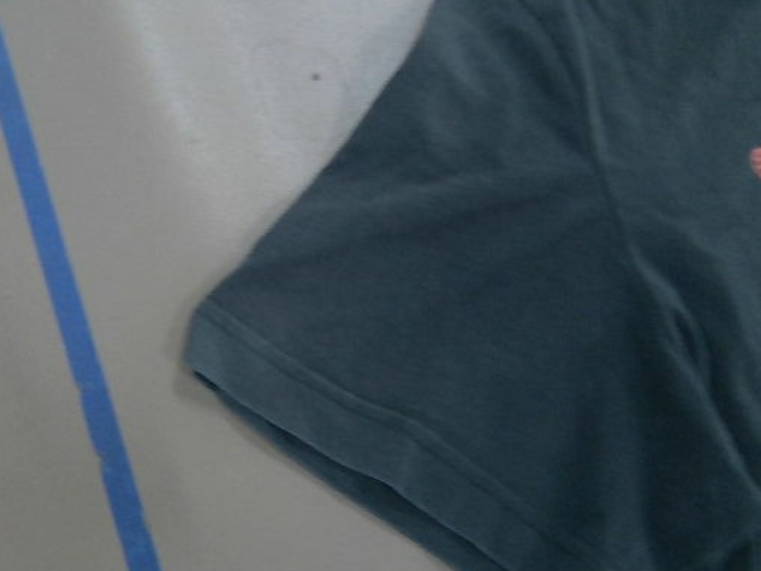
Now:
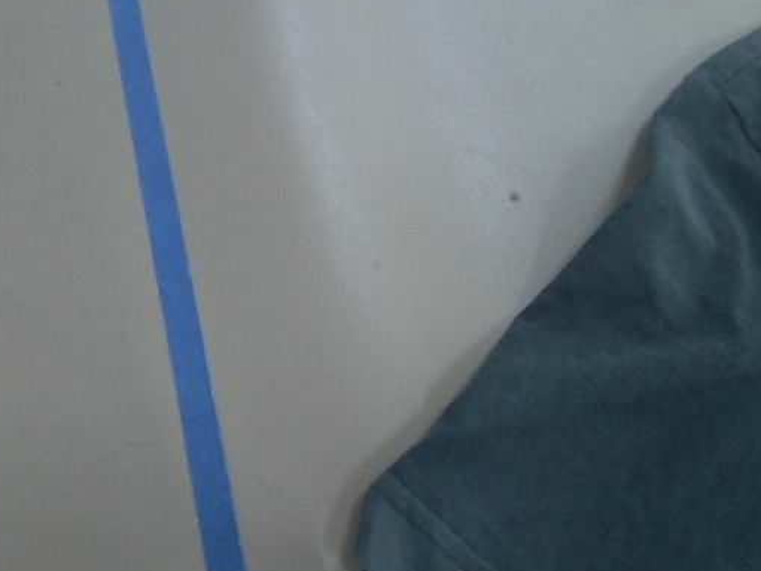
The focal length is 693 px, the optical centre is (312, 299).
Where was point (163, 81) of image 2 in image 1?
[4, 10]
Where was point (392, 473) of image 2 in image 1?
[210, 298]
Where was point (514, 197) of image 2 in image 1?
[315, 77]
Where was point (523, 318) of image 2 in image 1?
[321, 174]
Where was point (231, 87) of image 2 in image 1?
[63, 9]
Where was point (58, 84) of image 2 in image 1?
out of view
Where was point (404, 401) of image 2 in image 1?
[223, 247]
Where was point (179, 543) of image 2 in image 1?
[49, 363]
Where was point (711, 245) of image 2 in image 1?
[486, 99]
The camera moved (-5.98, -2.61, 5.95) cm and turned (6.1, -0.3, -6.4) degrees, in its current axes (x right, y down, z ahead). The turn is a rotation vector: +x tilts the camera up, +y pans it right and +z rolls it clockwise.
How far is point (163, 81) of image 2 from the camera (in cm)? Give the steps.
In image 1: (4, 10)
Lens distortion: small
With the camera's turn undone = (4, 10) rotated by (-6.1, 0.3, 6.4) degrees = (49, 63)
Parallax in x = 49 - 163 = -114 px
Pixels from centre = 49 - 312 = -263 px
Depth = (focal length * move right - pixels from centre * move ahead) / parallax = (693 * (-5.98) - (-263) * 5.95) / (-114) = (-4144.14 - (-1564.85)) / (-114) = -2579.29 / (-114) = 22.6 cm
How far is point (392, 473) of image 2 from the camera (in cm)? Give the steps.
In image 1: (210, 298)
Lens distortion: small
With the camera's turn undone = (210, 298) rotated by (-6.1, 0.3, 6.4) degrees = (210, 361)
Parallax in x = 210 - 392 = -182 px
Pixels from centre = 210 - 312 = -102 px
Depth = (focal length * move right - pixels from centre * move ahead) / parallax = (693 * (-5.98) - (-102) * 5.95) / (-182) = (-4144.14 - (-606.9)) / (-182) = -3537.24 / (-182) = 19.4 cm
